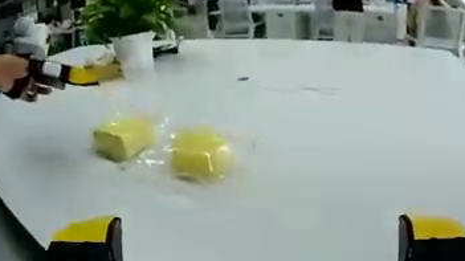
**Which would the camera see as farther away: the white pot or the rounder yellow block at (202,155)?**
white pot

**How far away from the viewer does the potted plant sit? Measure in cm.**
82.6

**Quick check: the rounder yellow block at (202,155) wider than 20 centimetres? True or false?**
False.

**Quick check: how far is the potted plant at (134,12) from the rounder yellow block at (202,155)? Measure in cm.**
68.6

